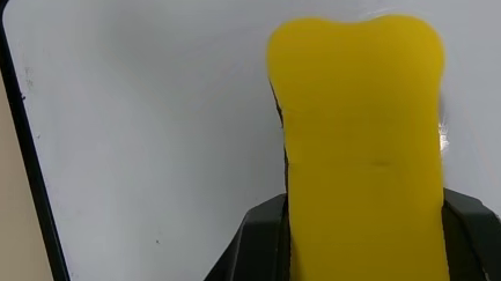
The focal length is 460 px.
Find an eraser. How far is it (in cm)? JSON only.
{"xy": [361, 180], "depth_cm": 8.5}
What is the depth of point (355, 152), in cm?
8.6
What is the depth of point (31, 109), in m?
0.13
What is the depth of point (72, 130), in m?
0.12
